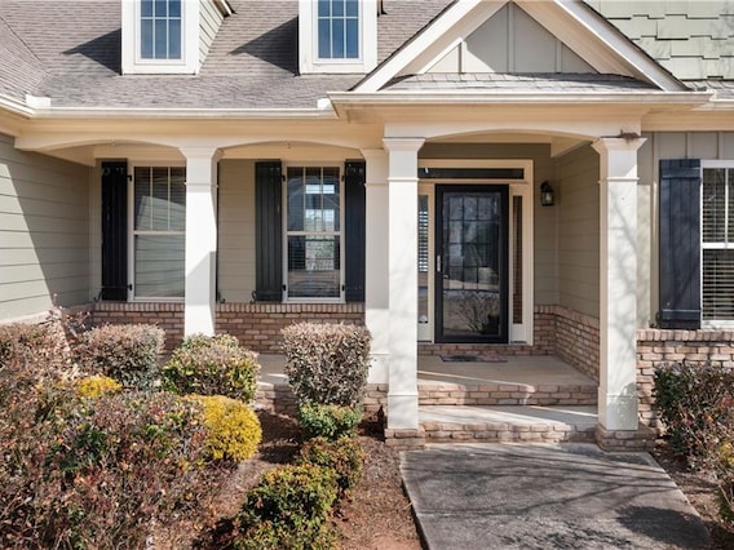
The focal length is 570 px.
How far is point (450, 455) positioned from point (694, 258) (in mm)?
3187

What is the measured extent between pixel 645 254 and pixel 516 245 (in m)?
2.48

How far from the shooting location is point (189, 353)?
5410mm

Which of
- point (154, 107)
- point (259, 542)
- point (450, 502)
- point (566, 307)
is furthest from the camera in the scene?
point (566, 307)

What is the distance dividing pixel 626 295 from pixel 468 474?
225 centimetres

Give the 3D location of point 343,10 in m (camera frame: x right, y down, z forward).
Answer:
(-0.33, -3.66, 7.86)

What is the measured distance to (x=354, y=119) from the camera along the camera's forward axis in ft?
18.7

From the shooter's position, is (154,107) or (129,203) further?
(129,203)

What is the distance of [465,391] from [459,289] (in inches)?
91.0

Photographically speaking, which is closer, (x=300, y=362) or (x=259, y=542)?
(x=259, y=542)

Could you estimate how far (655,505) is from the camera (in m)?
4.20

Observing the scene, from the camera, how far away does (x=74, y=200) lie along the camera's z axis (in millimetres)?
7676

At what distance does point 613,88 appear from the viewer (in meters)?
5.16

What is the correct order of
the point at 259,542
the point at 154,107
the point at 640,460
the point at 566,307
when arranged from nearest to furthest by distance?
the point at 259,542 < the point at 640,460 < the point at 154,107 < the point at 566,307

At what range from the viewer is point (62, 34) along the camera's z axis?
842 centimetres

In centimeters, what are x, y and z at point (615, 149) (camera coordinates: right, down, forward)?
(231, -117, 530)

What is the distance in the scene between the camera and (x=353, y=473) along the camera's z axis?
4210 millimetres

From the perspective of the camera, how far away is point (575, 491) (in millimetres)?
4406

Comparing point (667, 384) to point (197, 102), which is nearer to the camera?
point (667, 384)

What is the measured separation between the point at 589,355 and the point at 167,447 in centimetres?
496

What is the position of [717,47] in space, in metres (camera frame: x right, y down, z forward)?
(3.65, -2.37, 5.93)

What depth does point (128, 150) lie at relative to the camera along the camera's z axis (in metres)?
7.93

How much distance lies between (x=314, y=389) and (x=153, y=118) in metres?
3.45
